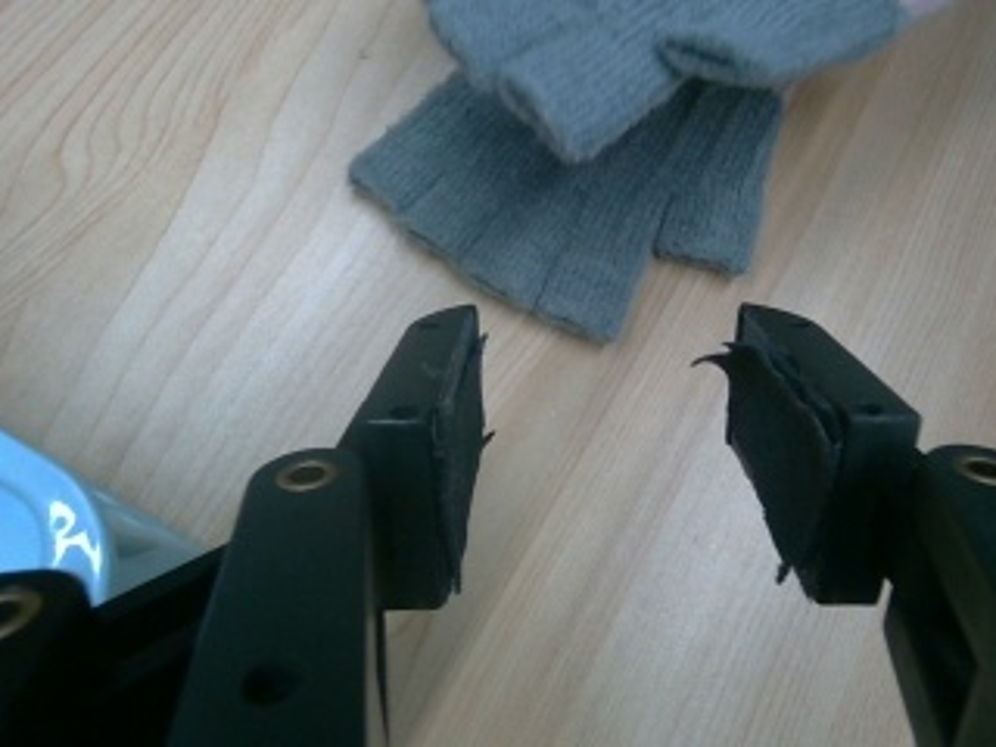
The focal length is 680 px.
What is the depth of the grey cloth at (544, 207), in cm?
20.4
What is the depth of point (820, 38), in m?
0.159
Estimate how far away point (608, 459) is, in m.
0.184
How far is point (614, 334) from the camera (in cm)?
18.9
